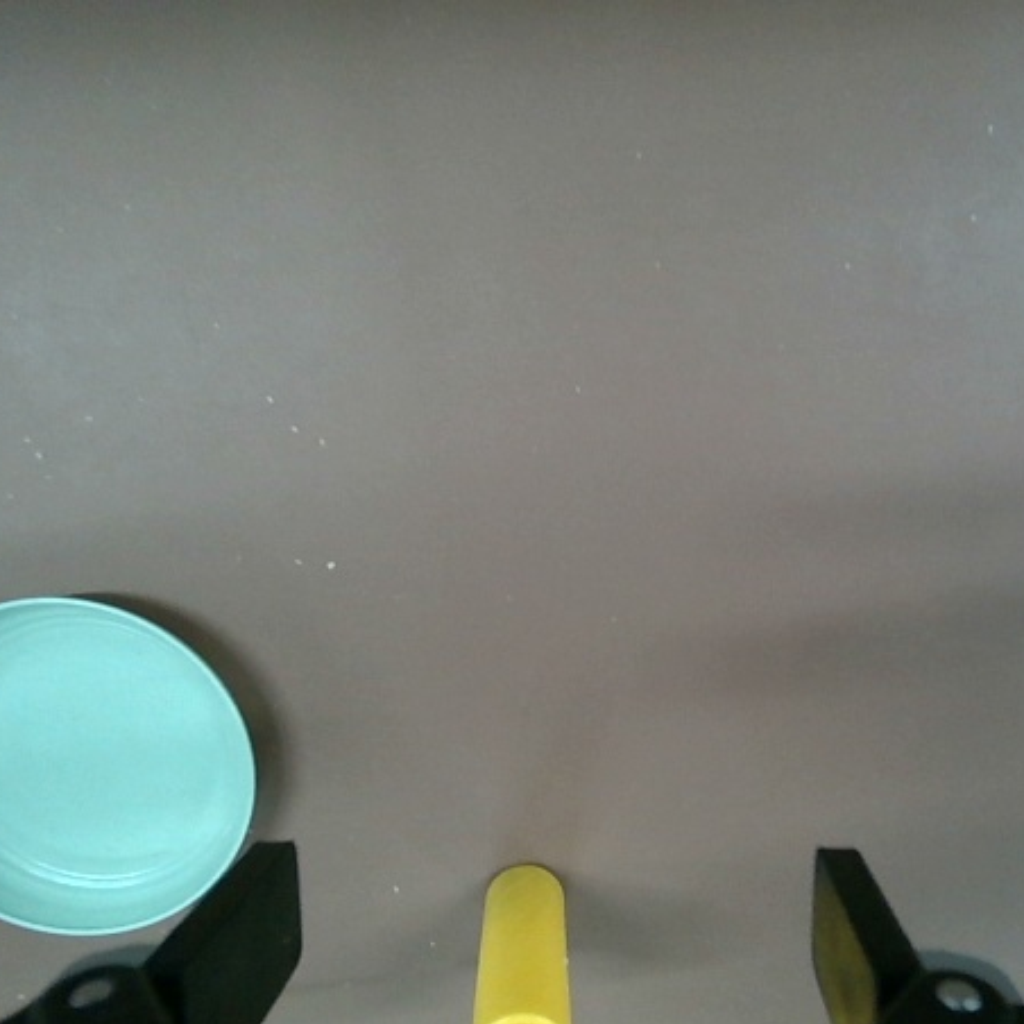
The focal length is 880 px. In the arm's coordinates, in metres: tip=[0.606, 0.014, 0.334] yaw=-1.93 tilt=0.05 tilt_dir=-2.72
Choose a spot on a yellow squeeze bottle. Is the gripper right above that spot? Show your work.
Yellow squeeze bottle: pixel (519, 1002)
Going straight down, the gripper lands at: (576, 561)
Error right in the picture: about -0.030 m
Error up in the picture: about -0.192 m
Picture right, in the arm's axes = (cos(yaw), sin(yaw)) = (cos(-1.93), sin(-1.93)) = (-0.352, -0.936)
Picture up, in the arm's axes = (-sin(yaw), cos(yaw)) = (0.936, -0.352)
Move = error right * picture right + error up * picture up = -0.030 * (-0.352, -0.936) + (-0.192) * (0.936, -0.352) = (-0.169, 0.096) m
New position = tip + move = (0.606, 0.014) + (-0.169, 0.096) = (0.437, 0.110) m
Length of the move = sqrt((-0.169)^2 + 0.096^2) = 0.194 m
Lined up (within 0.02 m)? 0.194 >= 0.02, so no
